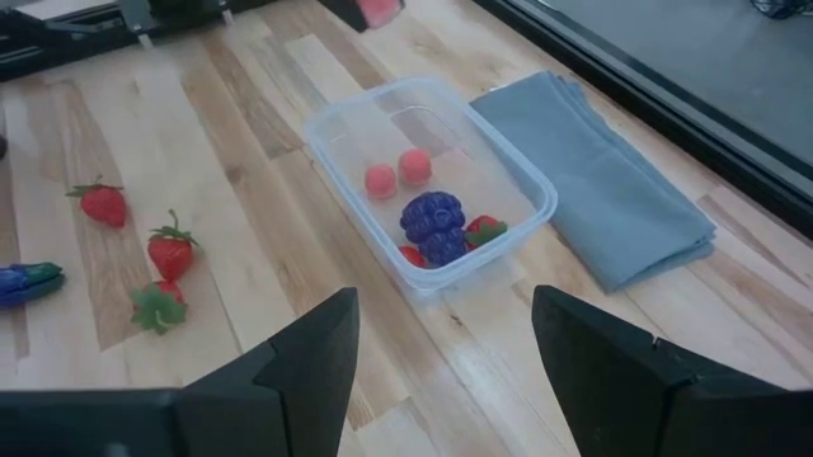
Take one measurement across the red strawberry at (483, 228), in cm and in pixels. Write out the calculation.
True size ≈ 2.9 cm
Edges: (466, 237), (499, 221)
Size in the image = √((499 − 466)² + (237 − 221)²) = 37 px
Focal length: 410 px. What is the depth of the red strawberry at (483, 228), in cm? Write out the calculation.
Depth = focal length × true size ÷ size in the image = 410 × 2.9 ÷ 37 = 32.1 cm
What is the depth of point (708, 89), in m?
1.976
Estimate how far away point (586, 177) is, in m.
0.380
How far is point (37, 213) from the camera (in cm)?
37.2
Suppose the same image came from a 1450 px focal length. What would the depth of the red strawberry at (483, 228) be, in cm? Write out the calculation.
Depth = focal length × true size ÷ size in the image = 1450 × 2.9 ÷ 37 = 113.6 cm
